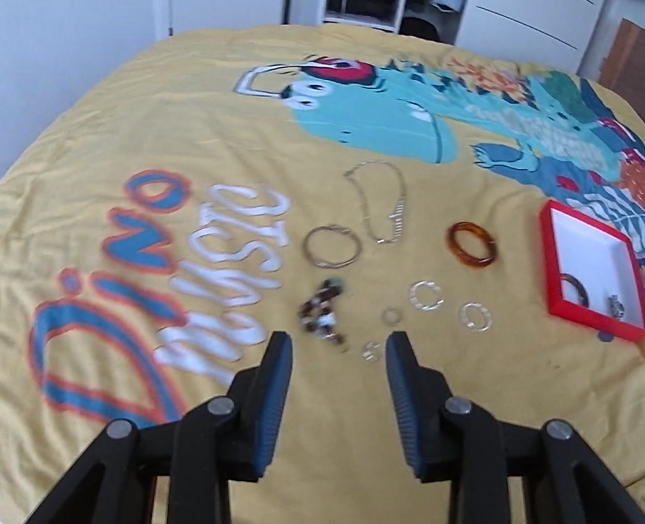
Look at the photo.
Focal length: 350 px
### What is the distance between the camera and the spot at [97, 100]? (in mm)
640 millimetres

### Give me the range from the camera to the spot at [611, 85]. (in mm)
1016 millimetres

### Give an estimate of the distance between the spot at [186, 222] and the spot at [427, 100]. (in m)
0.609 metres

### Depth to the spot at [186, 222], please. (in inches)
16.2 inches

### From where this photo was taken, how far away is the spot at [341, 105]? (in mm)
646 millimetres

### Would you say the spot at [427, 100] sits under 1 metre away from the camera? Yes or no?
yes

